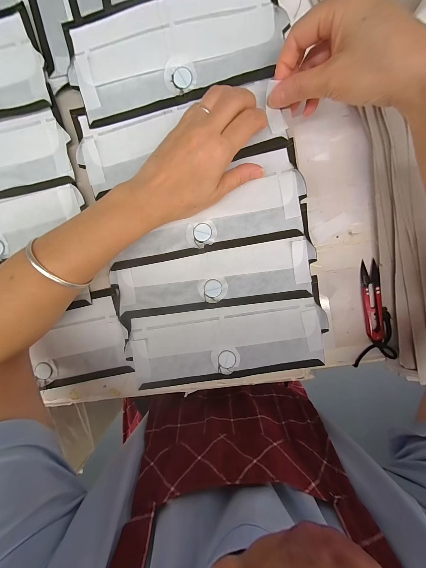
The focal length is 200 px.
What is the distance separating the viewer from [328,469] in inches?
7.55

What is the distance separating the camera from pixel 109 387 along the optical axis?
0.259 meters

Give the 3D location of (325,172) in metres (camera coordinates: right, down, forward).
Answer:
(0.145, -0.144, 0.260)

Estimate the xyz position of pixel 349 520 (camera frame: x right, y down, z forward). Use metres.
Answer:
(0.109, 0.189, 0.161)

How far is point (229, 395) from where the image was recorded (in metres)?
0.280

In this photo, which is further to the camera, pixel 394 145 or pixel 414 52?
pixel 394 145

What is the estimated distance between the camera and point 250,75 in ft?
0.741

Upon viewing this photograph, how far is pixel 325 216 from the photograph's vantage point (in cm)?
26.3

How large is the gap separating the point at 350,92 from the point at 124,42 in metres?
0.242

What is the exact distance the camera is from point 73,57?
225mm

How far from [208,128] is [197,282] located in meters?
0.154

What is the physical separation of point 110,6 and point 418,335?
0.520m

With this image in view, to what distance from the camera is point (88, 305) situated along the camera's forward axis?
25.1 centimetres

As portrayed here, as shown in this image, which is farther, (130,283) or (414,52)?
(130,283)

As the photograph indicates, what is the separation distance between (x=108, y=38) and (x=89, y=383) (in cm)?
40.3

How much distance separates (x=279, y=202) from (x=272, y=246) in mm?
50

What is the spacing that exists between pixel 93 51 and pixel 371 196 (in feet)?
1.192

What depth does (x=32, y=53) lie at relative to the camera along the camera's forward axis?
22.4 cm

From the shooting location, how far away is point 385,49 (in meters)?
0.153

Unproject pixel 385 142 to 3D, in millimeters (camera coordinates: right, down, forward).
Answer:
(200, -164, 234)

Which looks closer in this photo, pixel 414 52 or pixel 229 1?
pixel 414 52
